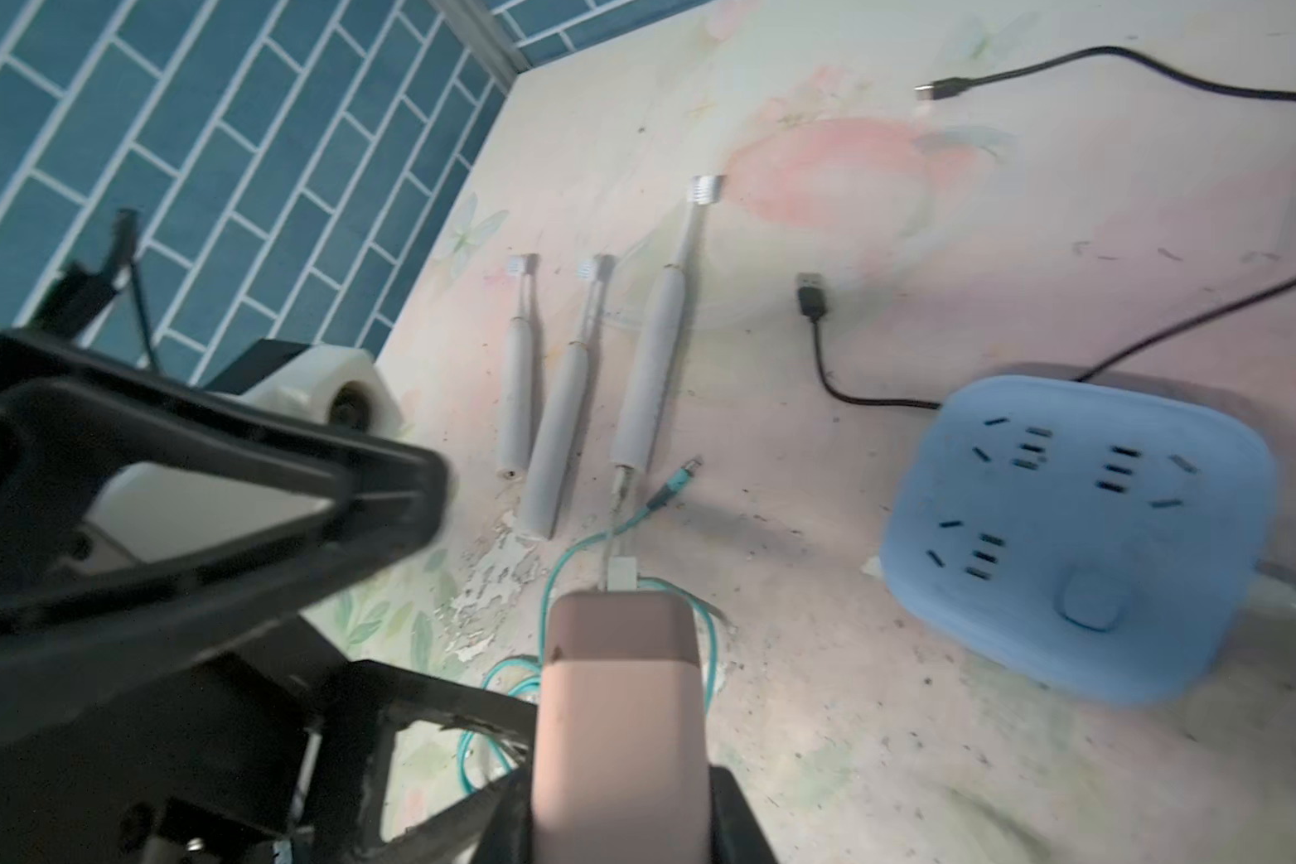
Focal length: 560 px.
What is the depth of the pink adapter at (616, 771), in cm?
7.6
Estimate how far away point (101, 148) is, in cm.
47.6
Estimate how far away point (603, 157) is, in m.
0.507
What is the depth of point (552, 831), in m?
0.071
